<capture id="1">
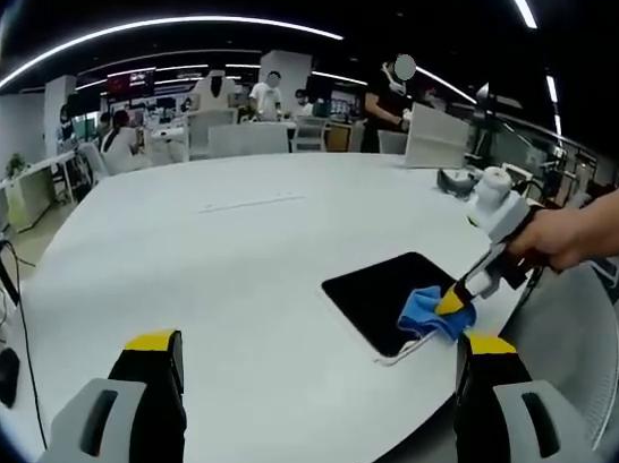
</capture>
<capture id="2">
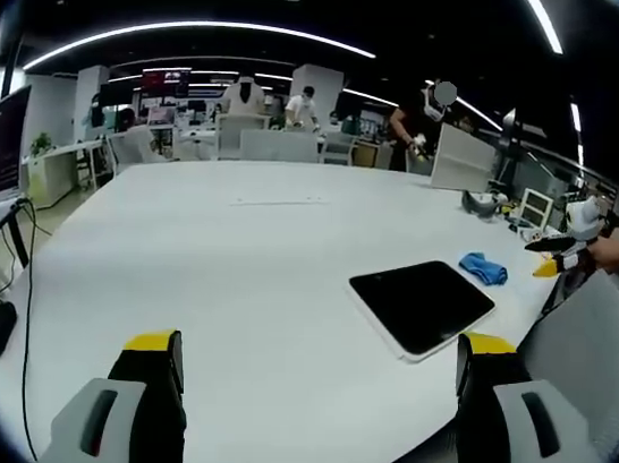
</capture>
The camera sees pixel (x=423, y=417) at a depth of 16 centimetres.
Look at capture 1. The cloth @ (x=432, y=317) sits 28 centimetres from the camera.
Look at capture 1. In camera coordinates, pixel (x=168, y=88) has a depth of 340 centimetres.
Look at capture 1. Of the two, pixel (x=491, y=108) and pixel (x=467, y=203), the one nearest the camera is pixel (x=467, y=203).
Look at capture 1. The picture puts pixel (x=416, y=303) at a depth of 30 centimetres.
